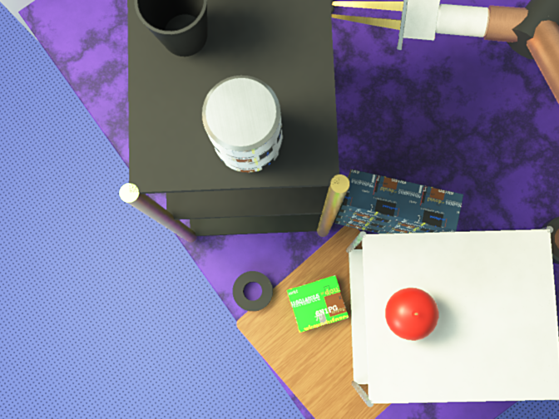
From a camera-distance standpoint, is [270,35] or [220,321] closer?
[270,35]

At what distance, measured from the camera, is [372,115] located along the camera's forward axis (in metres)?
1.24

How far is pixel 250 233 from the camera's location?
47.55 inches

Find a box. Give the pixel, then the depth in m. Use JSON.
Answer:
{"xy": [317, 303], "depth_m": 1.173}

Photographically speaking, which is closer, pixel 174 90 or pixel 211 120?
pixel 211 120

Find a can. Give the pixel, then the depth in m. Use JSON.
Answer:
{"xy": [244, 123], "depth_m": 0.659}

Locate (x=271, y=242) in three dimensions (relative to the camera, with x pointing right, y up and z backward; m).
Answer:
(-0.014, -0.057, -1.216)

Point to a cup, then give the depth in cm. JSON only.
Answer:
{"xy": [175, 20], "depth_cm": 78.6}

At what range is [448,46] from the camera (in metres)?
1.26

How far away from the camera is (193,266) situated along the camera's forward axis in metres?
2.01

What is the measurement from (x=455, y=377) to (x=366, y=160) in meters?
0.44

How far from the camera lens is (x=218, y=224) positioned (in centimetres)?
121.1

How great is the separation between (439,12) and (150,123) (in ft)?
1.54

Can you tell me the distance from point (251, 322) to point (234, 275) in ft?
0.28

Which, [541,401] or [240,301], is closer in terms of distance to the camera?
[240,301]

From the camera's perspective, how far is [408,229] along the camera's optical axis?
108.6 centimetres

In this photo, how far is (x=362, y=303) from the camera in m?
1.19

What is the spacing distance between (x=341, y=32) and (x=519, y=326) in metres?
0.61

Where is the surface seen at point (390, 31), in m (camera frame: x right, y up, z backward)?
(0.199, 0.320, -1.265)

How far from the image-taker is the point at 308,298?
1.18 m
